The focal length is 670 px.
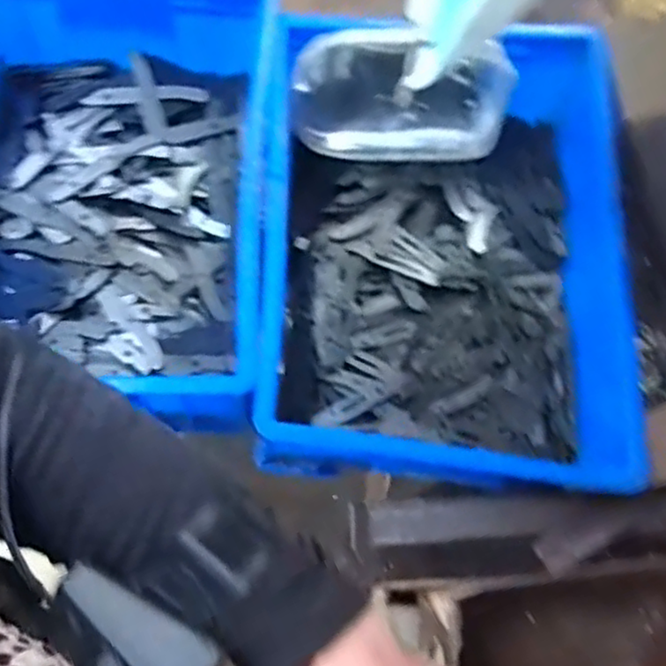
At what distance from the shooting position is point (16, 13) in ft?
2.174

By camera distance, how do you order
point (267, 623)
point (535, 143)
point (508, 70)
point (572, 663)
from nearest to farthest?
point (267, 623), point (572, 663), point (508, 70), point (535, 143)

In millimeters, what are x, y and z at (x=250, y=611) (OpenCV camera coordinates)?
(-32, 108, 249)

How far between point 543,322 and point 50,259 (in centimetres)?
46.3

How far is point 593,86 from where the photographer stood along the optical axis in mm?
659

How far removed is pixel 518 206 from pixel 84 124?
0.440 meters

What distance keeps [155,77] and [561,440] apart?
1.744ft

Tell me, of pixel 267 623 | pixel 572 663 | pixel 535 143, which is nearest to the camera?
pixel 267 623

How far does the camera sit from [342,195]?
690 millimetres

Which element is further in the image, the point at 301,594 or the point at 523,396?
the point at 523,396

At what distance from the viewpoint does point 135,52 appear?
0.698m

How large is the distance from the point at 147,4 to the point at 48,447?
0.539m

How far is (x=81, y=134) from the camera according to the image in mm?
694

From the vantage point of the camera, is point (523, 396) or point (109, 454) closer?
point (109, 454)

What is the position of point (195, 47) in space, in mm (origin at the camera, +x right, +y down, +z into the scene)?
(-140, -282, 699)

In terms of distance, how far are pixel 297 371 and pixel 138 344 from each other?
0.148 m

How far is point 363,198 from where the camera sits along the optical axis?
701 mm

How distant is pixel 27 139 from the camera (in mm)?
676

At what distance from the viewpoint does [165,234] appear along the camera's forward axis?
2.190 ft

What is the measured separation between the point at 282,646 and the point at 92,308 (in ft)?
1.432

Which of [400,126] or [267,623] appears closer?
[267,623]

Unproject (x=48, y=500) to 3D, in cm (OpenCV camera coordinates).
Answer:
(-11.2, 6.6, 25.2)

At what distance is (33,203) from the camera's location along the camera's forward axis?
64.6cm
